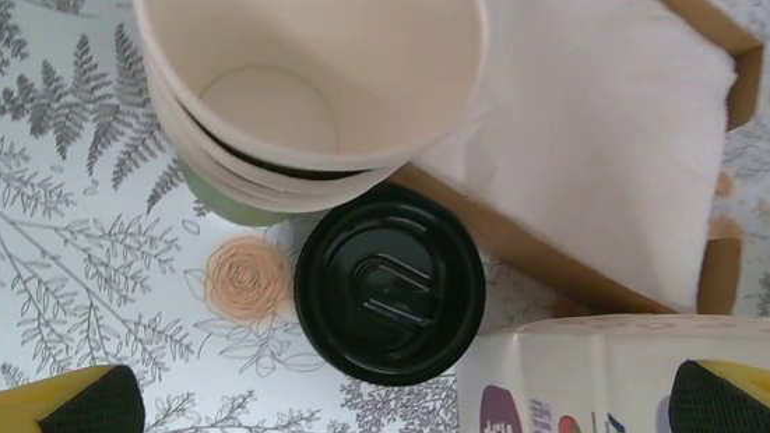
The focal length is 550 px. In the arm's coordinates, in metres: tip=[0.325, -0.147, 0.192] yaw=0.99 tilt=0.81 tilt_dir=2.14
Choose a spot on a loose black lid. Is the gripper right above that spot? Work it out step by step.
Loose black lid: pixel (390, 284)
Where the gripper would land: (253, 360)
Offset right in the picture ≈ 0.061 m
Offset up in the picture ≈ 0.034 m
Picture right, in the arm's axes = (cos(yaw), sin(yaw)) = (cos(0.99), sin(0.99)) = (0.549, 0.836)
Picture up, in the arm's axes = (-sin(yaw), cos(yaw)) = (-0.836, 0.549)
Move = offset right · picture right + offset up · picture up = 0.061 · (0.549, 0.836) + 0.034 · (-0.836, 0.549) = (0.005, 0.070) m
New position = tip + move = (0.325, -0.147) + (0.005, 0.070) = (0.330, -0.077) m
Length of the move = √(0.005² + 0.070²) = 0.070 m
Lined up (within 0.02 m)? 0.070 ≥ 0.02, so no
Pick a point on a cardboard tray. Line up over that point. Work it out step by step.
Cardboard tray: pixel (746, 77)
Where the gripper would land: (253, 360)
Offset right in the picture ≈ 0.302 m
Offset up in the picture ≈ 0.172 m
Picture right, in the arm's axes = (cos(yaw), sin(yaw)) = (cos(0.99), sin(0.99)) = (0.549, 0.836)
Picture up, in the arm's axes = (-sin(yaw), cos(yaw)) = (-0.836, 0.549)
Move = offset right · picture right + offset up · picture up = 0.302 · (0.549, 0.836) + 0.172 · (-0.836, 0.549) = (0.022, 0.347) m
New position = tip + move = (0.325, -0.147) + (0.022, 0.347) = (0.347, 0.200) m
Length of the move = √(0.022² + 0.347²) = 0.348 m
Lined up before the move (within 0.02 m)? 0.348 ≥ 0.02, so no
